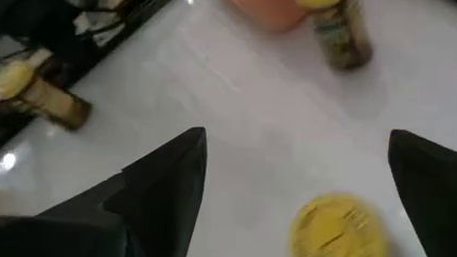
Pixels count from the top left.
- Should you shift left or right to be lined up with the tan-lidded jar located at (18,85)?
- left
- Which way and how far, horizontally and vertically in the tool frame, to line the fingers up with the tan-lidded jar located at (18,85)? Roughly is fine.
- left: 29 cm, then down: 8 cm
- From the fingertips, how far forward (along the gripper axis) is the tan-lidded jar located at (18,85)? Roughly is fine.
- around 26 cm
